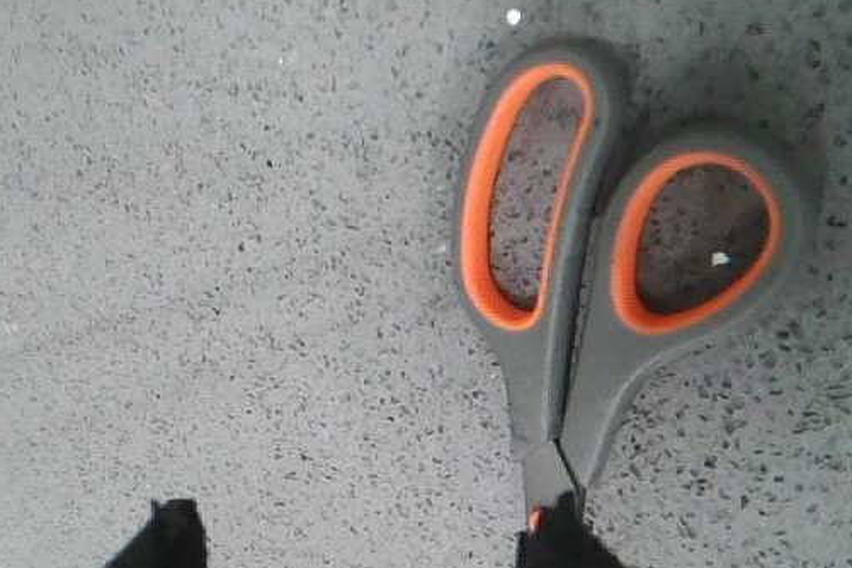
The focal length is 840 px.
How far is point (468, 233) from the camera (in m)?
0.210
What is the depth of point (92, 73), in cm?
29.4
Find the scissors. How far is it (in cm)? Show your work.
Pixel: (565, 405)
Opposite edges: (463, 166), (674, 354)
Span in the image = sqrt((674 - 463)^2 + (354 - 166)^2) = 283 px
Actual span ≈ 6.6 cm
Distance from the camera = focal length * actual span / span in the image = 840 * 6.6 / 283 = 19.6 cm
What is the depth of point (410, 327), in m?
0.241
